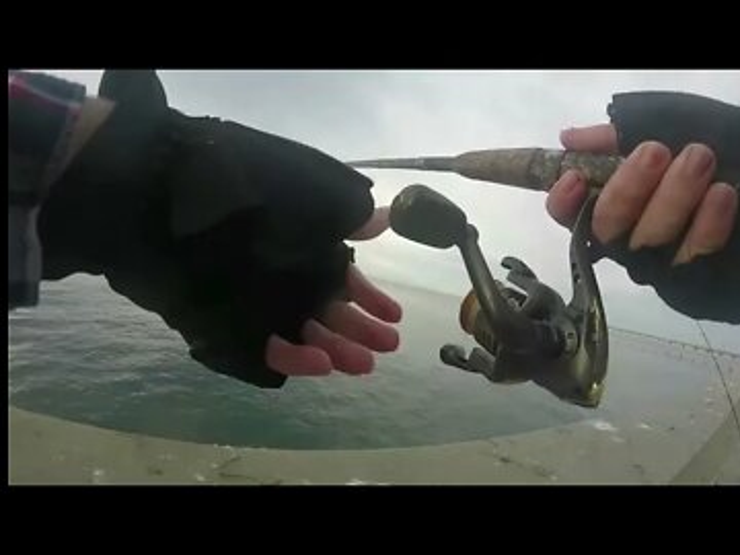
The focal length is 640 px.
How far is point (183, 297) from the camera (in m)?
0.36
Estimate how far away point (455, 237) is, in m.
0.34
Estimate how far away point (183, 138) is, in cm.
34.5
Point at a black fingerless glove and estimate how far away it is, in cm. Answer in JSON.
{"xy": [204, 227], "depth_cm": 32.9}
